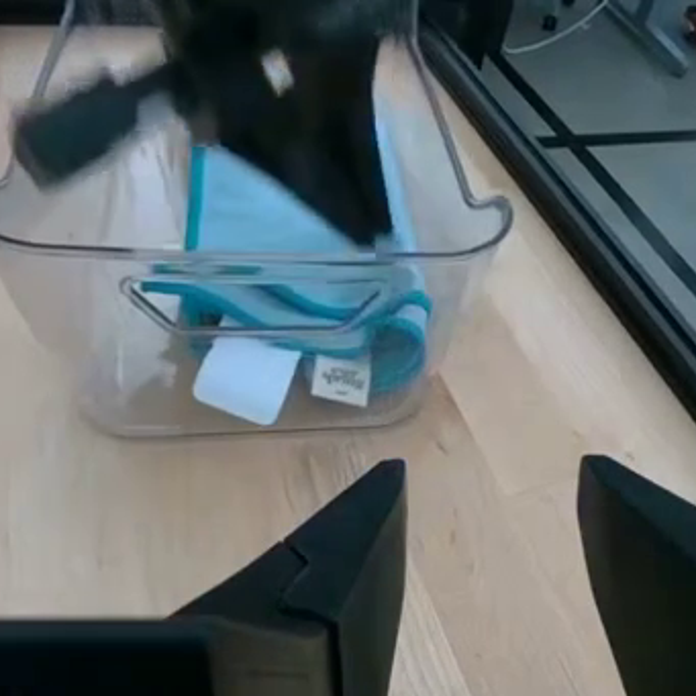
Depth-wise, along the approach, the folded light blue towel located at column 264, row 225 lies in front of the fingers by 23 centimeters.
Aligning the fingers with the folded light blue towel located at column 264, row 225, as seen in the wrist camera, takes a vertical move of 1 centimeter up.
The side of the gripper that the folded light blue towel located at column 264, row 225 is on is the left.
